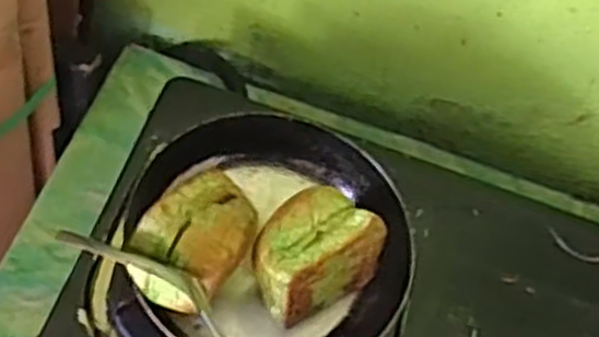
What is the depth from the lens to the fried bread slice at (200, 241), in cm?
60.6
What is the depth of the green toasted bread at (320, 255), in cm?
61.8
